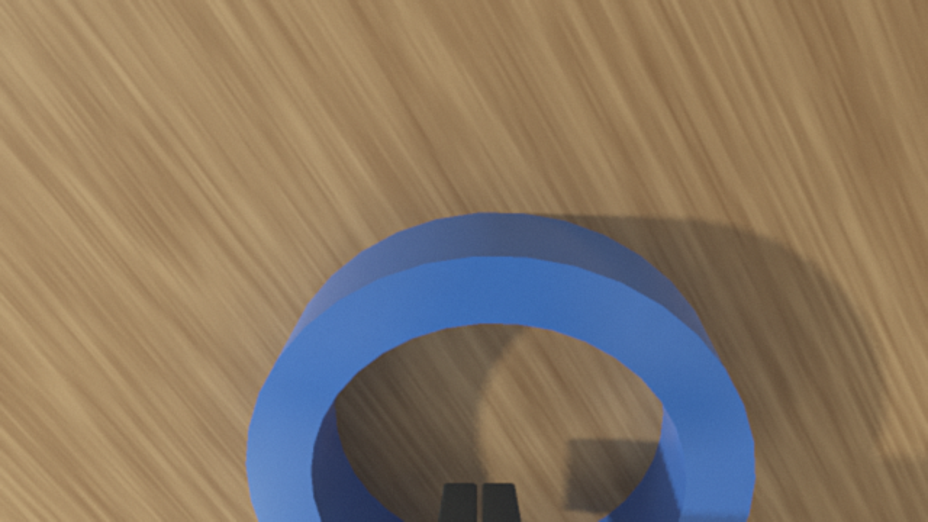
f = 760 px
gap fingertips the surface at (899, 344) - 9.8 cm.
range to the surface at (64, 71) from gripper tips - 12.5 cm.
the roll of tape at (500, 287) left-right offset from the gripper axis - Right 0.3 cm.
the surface at (456, 354) L-R distance from jaws - Left 0.5 cm.
jaw tips to the surface at (456, 354) forward along the tool axis - 2.0 cm.
